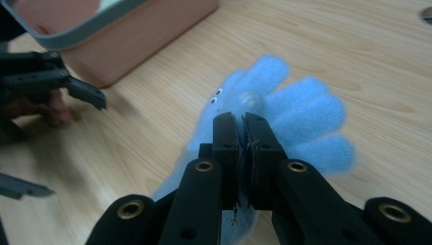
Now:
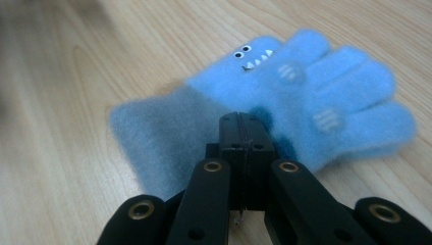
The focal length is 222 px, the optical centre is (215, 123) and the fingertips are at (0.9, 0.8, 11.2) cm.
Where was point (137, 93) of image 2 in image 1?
[164, 167]
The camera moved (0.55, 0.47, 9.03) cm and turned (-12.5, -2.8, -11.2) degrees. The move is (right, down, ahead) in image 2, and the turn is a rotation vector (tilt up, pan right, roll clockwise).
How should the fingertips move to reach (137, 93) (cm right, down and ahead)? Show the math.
In image 1: (164, 167)
Lens distortion: small
With the camera's turn undone = (164, 167) rotated by (12.5, 2.8, 11.2) degrees = (173, 109)
Parallax in x = 173 − 137 = 36 px
Pixels from centre = 173 − 215 = -42 px
Depth = (focal length × move right − pixels from centre × move ahead) / parallax = (222 × 0.55 − (-42) × 9.03) / 36 = (122.1 − (-379.26)) / 36 = 501.36 / 36 = 13.9 cm
Right of the camera = (x − centre x) × depth / focal length = (137 − 215) × 13.9 / 222 = -4.9 cm
Down from the camera = (y − centre y) × depth / focal length = (93 − 123) × 13.9 / 222 = -1.9 cm
From the fingertips = (right, down, depth) − fingertips = (-4.9, -1.9, 13.9) − (0.9, 0.8, 11.2) = (-5.8, -2.7, 2.7) cm
Between the fingers? no
